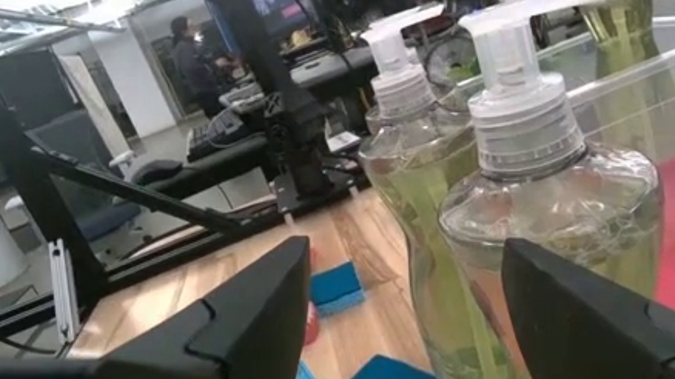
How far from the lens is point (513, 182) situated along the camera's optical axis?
0.141 metres

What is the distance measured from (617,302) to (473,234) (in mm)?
71

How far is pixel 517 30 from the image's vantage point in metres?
0.133

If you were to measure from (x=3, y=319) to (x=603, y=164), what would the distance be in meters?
0.911

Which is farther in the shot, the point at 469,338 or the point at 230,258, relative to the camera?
the point at 230,258

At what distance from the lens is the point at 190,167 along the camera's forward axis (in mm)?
938

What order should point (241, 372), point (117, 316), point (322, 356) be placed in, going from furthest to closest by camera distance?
point (117, 316)
point (322, 356)
point (241, 372)

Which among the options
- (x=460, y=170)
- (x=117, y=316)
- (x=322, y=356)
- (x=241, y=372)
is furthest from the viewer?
(x=117, y=316)

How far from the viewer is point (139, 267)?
0.798 metres

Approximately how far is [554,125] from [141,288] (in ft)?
2.387

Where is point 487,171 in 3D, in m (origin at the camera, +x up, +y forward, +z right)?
(0.005, 0.148, 0.045)

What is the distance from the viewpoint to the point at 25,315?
0.776 meters

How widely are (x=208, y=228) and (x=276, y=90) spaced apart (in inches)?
10.28

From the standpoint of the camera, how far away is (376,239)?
63.0 cm

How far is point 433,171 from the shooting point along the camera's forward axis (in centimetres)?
23.1

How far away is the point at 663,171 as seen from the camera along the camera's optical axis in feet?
1.350

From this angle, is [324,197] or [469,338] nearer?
[469,338]

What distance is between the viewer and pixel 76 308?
27.68 inches

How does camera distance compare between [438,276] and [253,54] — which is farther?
[253,54]

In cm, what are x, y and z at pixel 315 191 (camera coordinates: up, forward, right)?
(-0.3, 81.4, -3.5)

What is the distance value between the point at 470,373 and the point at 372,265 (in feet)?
1.022

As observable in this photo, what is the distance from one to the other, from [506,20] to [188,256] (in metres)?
0.730

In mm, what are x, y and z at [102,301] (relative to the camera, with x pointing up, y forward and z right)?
(-163, 754, -343)
